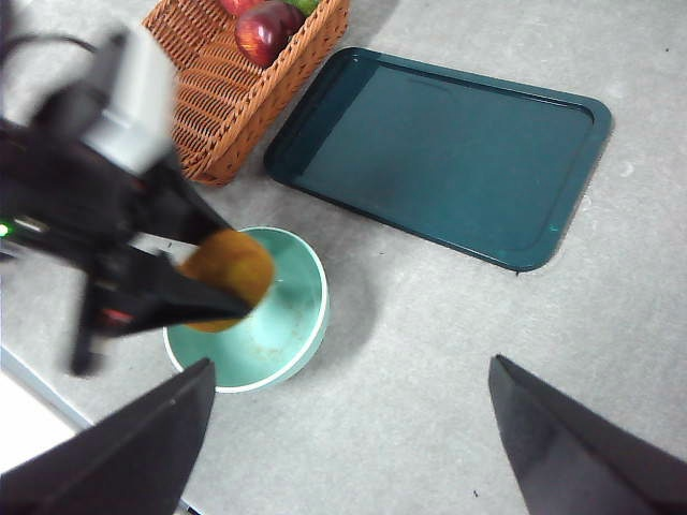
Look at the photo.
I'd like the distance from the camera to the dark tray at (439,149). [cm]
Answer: Around 41.5 centimeters
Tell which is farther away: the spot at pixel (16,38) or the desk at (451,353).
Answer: The desk at (451,353)
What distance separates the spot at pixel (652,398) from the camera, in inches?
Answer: Around 11.8 inches
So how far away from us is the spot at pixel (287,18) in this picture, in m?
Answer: Around 0.448 meters
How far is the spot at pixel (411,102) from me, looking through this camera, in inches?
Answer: Around 17.5 inches
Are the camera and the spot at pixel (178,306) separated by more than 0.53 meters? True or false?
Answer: False
